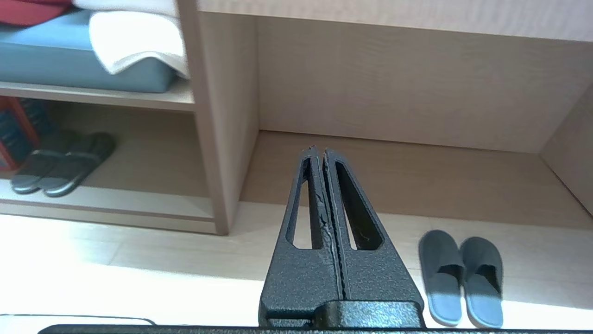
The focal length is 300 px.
### Work out which of point (x=151, y=197) and point (x=28, y=61) is closer to the camera. Reply in plain English.
Should be point (x=28, y=61).

### Find the distance between point (x=43, y=125) and the camera. Reply in plain English.
It's roughly 0.984 m from the lens.

### Is the gap between the camera and point (x=208, y=128) smaller than 1.1 m? Return a boolean.
true

### Can you tell how far point (x=544, y=59) is from the camera? Reply in plain English.
Approximately 0.976 m.

### Can you see whether point (x=27, y=67) or point (x=110, y=160) is farther from the camera? Reply in plain English.
Point (x=110, y=160) lies farther out.

### How far are point (x=28, y=61) and point (x=110, y=160) from each other? Reply in plain English.
roughly 0.436 m

### How far is point (x=43, y=125) away from point (x=544, y=59)? Reply in plain English.
~1.678 m

